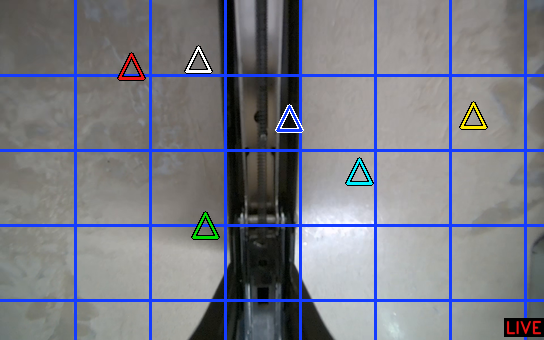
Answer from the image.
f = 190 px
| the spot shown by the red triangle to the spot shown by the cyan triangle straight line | 4 in. |
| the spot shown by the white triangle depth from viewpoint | 3 in. |
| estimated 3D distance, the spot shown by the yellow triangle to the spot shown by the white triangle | 5 in. |
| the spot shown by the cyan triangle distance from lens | 4 in. |
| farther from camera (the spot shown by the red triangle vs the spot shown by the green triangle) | The spot shown by the green triangle. |
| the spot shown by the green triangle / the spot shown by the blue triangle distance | 3 in. |
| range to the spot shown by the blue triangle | 3 in. |
